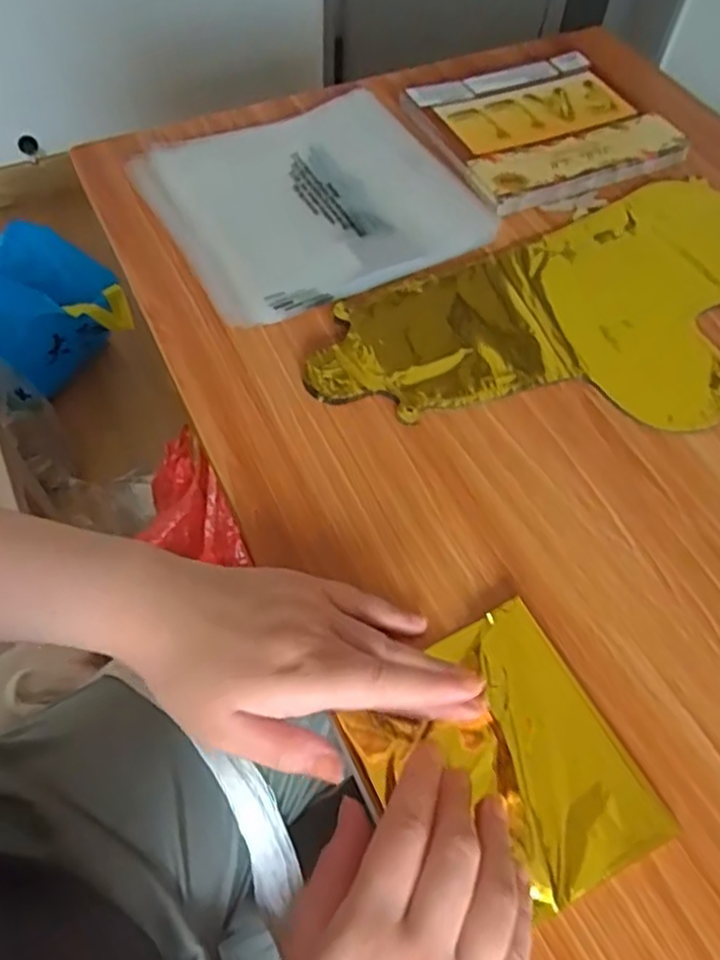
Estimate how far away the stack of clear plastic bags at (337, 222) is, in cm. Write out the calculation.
Opposite edges: (130, 164), (497, 226)
True span ≈ 28.5 cm
Span in the image = sqrt((497 - 130)^2 + (226 - 164)^2) = 372 px
Focal length ≈ 690 px
Depth = focal length * true span / span in the image = 690 * 28.5 / 372 = 52.9 cm
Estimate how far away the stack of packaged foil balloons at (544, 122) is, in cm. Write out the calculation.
Opposite edges: (403, 96), (687, 147)
True span ≈ 24.9 cm
Span in the image = sqrt((687 - 403)^2 + (147 - 96)^2) = 289 px
Depth = focal length * true span / span in the image = 690 * 24.9 / 289 = 59.4 cm
